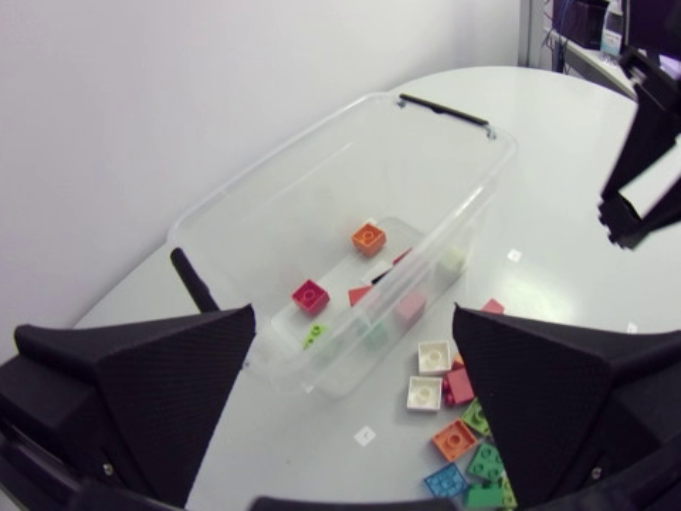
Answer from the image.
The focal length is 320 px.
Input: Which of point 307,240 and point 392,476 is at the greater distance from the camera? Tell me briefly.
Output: Point 307,240 is further.
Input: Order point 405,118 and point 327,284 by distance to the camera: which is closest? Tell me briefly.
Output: Point 405,118, by the look of it.
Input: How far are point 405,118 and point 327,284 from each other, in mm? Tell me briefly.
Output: Estimated: 221 mm.
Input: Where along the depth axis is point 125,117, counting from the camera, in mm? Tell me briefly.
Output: That's 379 mm.
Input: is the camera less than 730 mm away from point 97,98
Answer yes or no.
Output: yes
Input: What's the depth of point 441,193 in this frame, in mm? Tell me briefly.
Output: Depth: 360 mm.
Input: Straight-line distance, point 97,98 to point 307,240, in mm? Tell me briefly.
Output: Close to 384 mm.
